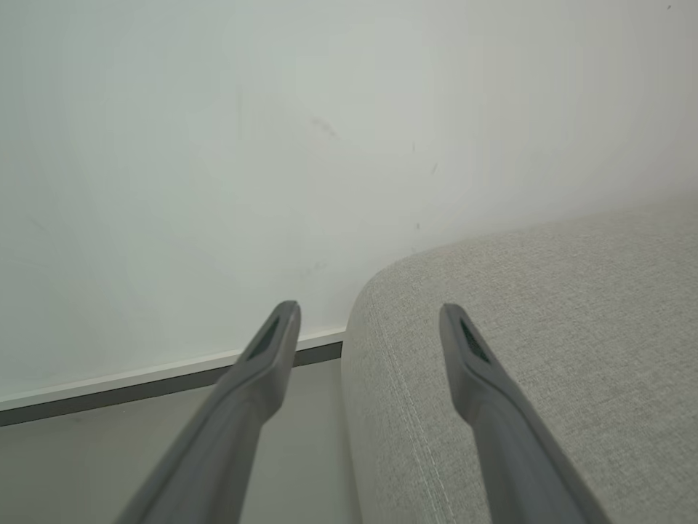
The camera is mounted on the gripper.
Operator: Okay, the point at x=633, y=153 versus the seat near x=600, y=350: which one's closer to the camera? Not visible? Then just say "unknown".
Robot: The seat near x=600, y=350
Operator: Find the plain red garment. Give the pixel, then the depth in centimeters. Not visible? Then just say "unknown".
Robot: unknown
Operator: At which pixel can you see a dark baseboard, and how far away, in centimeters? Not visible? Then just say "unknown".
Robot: x=129, y=397, 67.2 centimetres
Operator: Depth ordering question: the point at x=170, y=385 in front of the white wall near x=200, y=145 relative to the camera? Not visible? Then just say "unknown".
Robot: No
